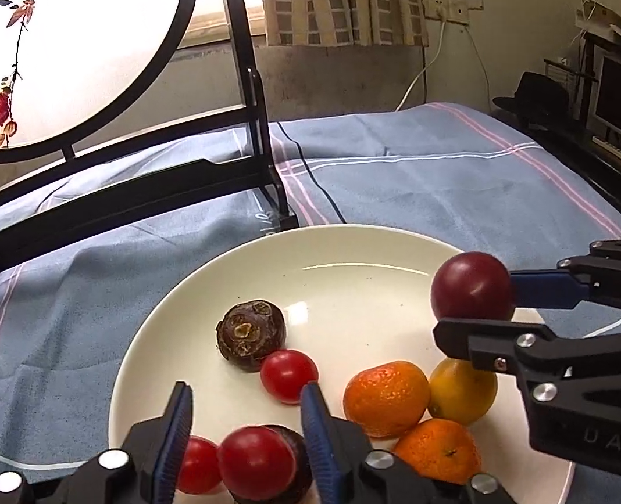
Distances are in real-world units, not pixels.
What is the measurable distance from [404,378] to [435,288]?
0.141 ft

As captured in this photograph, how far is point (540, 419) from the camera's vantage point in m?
0.071

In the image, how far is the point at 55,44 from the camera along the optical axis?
0.652ft

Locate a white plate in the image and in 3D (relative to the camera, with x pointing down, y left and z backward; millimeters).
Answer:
(344, 266), at (10, -25, -259)

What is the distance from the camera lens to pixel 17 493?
4.3 cm

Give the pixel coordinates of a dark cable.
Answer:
(310, 173)

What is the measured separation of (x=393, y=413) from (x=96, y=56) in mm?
324

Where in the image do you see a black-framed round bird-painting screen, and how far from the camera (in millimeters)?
(42,33), 187 millimeters

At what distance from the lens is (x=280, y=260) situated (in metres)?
0.255

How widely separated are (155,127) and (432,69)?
1007 mm

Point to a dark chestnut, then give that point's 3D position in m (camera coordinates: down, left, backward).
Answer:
(281, 500), at (0.104, 0.008, -0.125)

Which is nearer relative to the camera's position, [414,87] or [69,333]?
[69,333]

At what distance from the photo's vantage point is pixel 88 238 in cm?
32.3

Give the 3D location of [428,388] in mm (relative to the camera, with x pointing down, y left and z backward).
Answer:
(63, -60, -159)

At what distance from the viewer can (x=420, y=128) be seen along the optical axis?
0.526 m

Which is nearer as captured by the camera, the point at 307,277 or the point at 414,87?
the point at 307,277

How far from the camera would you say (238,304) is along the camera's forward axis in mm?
213

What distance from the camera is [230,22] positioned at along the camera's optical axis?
0.248m

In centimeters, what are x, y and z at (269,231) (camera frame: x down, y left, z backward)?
(-1.9, 3.7, -32.4)

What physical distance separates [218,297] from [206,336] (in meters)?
0.028

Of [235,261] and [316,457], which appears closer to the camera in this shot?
[316,457]

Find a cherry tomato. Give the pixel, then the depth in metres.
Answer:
(256, 463), 0.117 metres

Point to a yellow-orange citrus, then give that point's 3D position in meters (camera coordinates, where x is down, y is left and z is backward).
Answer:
(462, 392), at (0.063, -0.076, -0.152)
